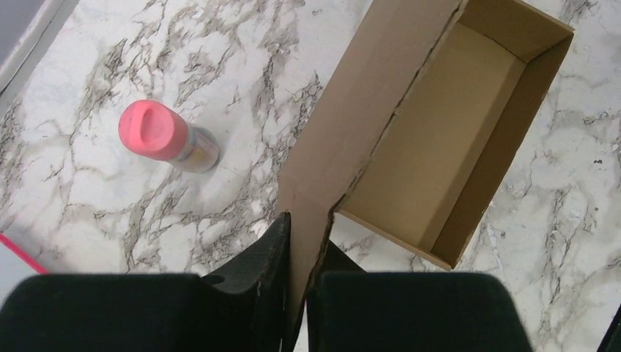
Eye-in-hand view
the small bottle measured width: 0.04 m
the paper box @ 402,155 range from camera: 0.35 m
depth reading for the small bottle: 0.23 m
